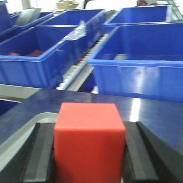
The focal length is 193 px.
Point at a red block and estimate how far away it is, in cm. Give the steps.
Pixel: (88, 144)
Endpoints: (53, 142), (124, 143)
Apparent size = √((124 − 53)² + (143 − 142)²) = 71 px
Physical size ≈ 3.2 cm
Depth = focal length × physical size / apparent size = 193 × 3.2 / 71 = 8.7 cm
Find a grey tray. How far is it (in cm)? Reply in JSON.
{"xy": [9, 152], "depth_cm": 48.0}
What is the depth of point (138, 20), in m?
1.413
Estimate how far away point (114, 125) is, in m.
0.090
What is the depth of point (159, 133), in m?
0.501
